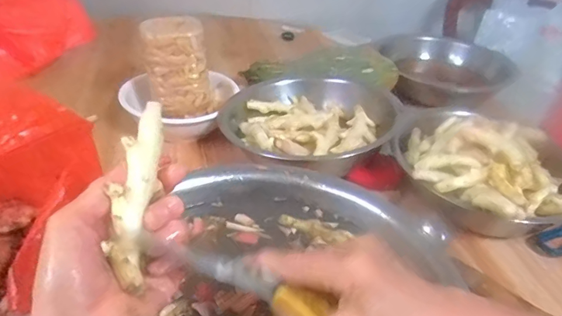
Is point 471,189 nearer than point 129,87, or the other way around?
point 471,189

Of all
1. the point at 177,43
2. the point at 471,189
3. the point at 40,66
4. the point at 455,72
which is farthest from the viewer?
the point at 455,72

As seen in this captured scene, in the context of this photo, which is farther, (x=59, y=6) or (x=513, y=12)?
(x=513, y=12)

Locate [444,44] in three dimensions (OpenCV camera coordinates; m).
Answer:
(0.367, -0.254, 0.999)

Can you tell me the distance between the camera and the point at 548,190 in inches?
22.71

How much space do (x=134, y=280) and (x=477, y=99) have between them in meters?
0.752

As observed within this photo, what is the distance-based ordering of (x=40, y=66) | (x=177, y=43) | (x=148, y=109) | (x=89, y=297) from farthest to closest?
1. (x=40, y=66)
2. (x=177, y=43)
3. (x=148, y=109)
4. (x=89, y=297)

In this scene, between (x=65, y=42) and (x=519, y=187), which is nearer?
(x=519, y=187)

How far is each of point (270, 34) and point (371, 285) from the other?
1.001 meters

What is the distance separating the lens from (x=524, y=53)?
1.158m

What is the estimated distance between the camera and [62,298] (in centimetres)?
26.9

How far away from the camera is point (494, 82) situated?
1.004 meters

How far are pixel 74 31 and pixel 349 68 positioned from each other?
2.014ft

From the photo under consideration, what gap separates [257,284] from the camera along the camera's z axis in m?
0.307

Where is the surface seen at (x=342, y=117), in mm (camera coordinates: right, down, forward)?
(106, -71, 777)

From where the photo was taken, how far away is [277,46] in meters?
1.144

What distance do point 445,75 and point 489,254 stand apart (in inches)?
22.88

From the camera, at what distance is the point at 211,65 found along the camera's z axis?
104.4 centimetres

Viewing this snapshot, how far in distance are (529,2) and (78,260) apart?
1.149 meters

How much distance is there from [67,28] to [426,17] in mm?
885

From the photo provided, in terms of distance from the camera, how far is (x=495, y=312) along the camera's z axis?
313 mm

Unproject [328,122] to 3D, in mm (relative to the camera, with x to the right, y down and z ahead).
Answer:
(78, -57, 733)

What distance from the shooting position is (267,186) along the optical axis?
0.513 metres
